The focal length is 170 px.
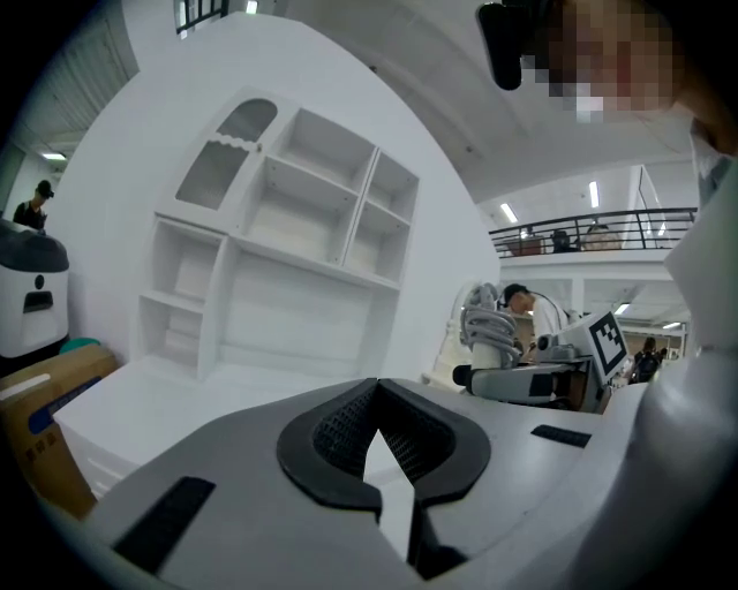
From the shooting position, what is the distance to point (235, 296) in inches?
25.04

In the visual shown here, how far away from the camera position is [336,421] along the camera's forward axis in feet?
0.229

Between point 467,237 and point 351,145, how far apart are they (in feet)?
4.219

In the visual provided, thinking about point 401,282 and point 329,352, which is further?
point 329,352

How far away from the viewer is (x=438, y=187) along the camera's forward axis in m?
1.244

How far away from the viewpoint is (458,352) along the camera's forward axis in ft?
4.448

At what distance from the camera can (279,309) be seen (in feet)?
2.414

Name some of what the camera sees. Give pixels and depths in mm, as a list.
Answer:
- dryer [498,352]: 151 mm

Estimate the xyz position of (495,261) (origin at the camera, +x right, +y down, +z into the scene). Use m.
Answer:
(1.514, -0.409, 1.866)

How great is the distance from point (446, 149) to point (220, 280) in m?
5.414

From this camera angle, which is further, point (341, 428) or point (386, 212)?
point (386, 212)

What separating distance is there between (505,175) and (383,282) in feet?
16.898

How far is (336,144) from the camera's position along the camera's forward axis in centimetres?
69.3

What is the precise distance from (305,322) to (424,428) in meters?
0.808

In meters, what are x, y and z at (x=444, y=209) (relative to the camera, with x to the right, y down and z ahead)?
(0.592, -0.697, 1.282)

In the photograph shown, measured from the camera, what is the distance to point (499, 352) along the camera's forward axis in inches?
5.90

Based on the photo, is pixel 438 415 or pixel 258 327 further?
pixel 258 327

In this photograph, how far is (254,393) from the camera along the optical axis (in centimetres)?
48.2
